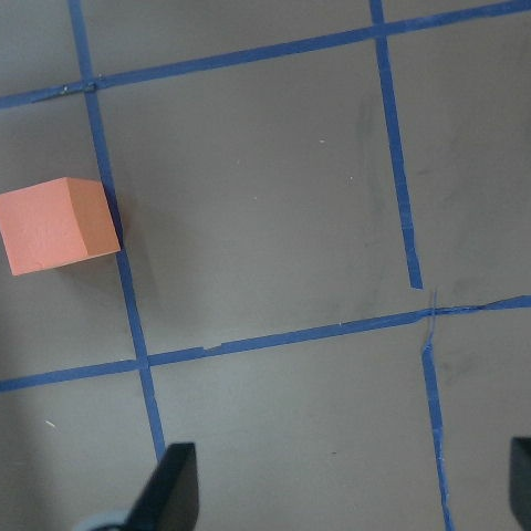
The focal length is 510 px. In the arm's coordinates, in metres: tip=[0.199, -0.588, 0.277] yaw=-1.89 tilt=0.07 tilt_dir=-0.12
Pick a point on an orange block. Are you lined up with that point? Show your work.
Orange block: pixel (55, 224)
Where the gripper would land: (334, 323)
Gap right in the picture ≈ -0.200 m
Gap up in the picture ≈ 0.086 m
Picture right, in the arm's axes = (cos(yaw), sin(yaw)) = (cos(-1.89), sin(-1.89)) = (-0.314, -0.949)
Picture up, in the arm's axes = (-sin(yaw), cos(yaw)) = (0.949, -0.314)
Move = gap right · picture right + gap up · picture up = -0.200 · (-0.314, -0.949) + 0.086 · (0.949, -0.314) = (0.144, 0.163) m
Target = tip + move = (0.199, -0.588) + (0.144, 0.163) = (0.343, -0.425) m
Length of the move = √(0.144² + 0.163²) = 0.217 m
Lined up (within 0.02 m)? 0.217 ≥ 0.02, so no
